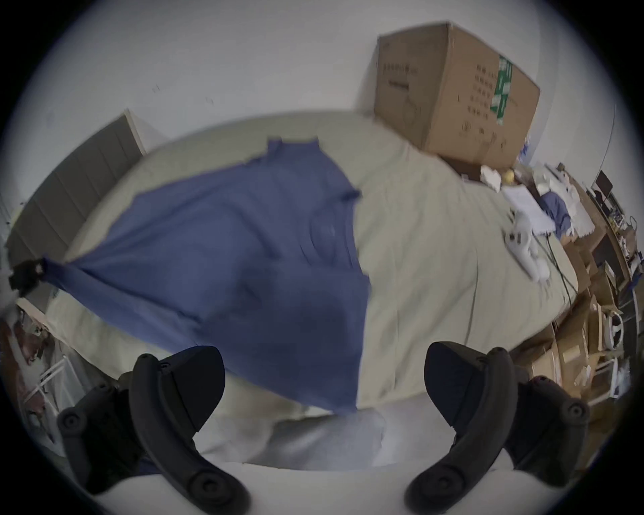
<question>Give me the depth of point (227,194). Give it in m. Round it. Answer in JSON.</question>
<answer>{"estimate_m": 0.36}</answer>
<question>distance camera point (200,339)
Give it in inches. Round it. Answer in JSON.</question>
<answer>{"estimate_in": 7}</answer>
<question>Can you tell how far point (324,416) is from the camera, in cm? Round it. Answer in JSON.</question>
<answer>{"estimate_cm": 16}</answer>
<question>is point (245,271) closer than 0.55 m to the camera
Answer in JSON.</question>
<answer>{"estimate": true}</answer>
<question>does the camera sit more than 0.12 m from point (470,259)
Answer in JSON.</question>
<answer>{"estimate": true}</answer>
